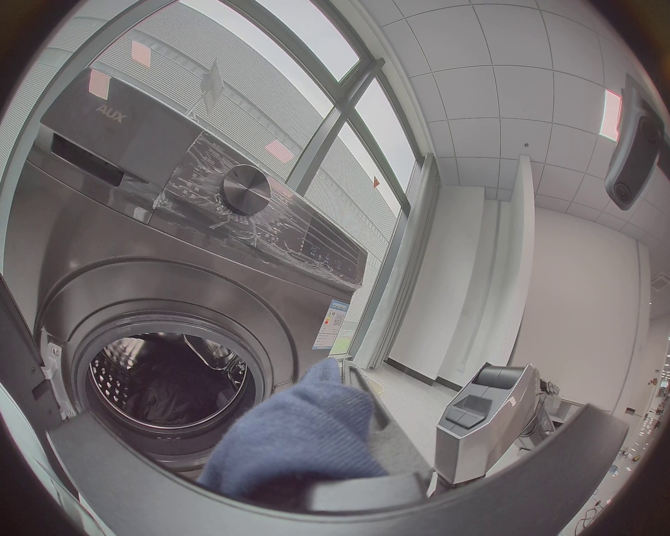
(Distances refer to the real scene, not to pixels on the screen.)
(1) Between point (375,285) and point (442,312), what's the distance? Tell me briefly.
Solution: Just about 1.00 m.
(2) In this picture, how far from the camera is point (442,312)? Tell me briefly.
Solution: Maybe 2.09 m.
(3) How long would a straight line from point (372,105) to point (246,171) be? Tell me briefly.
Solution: Best guess: 1.80 m.
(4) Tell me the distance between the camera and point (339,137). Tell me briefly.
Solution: About 1.18 m from the camera.
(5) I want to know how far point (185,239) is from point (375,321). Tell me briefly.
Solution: It's about 1.93 m.
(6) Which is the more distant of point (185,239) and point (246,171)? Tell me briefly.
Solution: Point (246,171) is further.
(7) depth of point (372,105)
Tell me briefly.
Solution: 1.27 m, roughly.
